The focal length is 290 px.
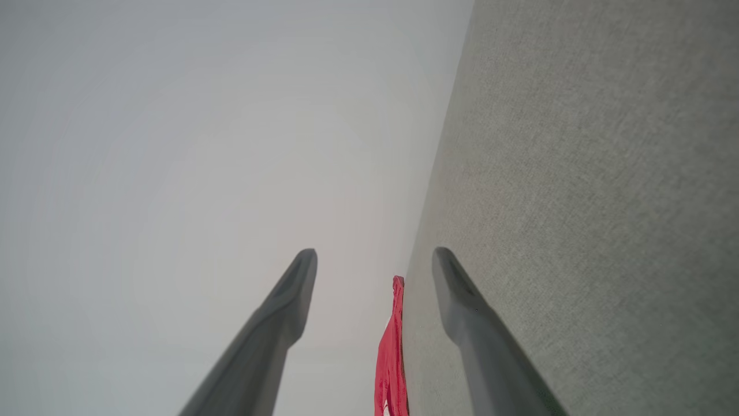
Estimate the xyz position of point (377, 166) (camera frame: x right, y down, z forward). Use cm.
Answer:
(1.8, -8.6, 59.9)

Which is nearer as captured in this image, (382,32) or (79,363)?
(382,32)

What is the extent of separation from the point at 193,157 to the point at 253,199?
0.439 feet

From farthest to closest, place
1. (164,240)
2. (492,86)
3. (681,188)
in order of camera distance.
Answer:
(164,240) > (492,86) > (681,188)

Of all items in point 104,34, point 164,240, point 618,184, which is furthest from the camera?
point 164,240

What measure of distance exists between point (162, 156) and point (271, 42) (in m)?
0.292

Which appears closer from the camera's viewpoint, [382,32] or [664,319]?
[664,319]

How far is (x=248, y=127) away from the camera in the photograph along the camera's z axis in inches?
20.76

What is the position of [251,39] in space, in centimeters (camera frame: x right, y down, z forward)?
(-19.1, -27.4, 46.1)

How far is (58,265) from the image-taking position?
594 millimetres

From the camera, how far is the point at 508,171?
0.210 meters

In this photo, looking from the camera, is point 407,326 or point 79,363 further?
point 79,363

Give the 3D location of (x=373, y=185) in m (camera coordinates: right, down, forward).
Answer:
(0.011, -0.047, 0.616)

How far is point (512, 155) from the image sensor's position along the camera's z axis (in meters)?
0.207

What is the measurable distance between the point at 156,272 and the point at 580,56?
0.800 meters

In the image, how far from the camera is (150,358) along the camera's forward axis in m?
0.763

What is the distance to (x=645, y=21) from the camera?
0.370 feet

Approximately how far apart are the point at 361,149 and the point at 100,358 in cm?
89.3

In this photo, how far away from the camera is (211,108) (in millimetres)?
502

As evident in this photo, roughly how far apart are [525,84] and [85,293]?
92.5cm

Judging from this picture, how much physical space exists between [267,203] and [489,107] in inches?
18.91

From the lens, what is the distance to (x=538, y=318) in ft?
0.576

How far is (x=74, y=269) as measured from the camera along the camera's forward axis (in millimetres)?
605
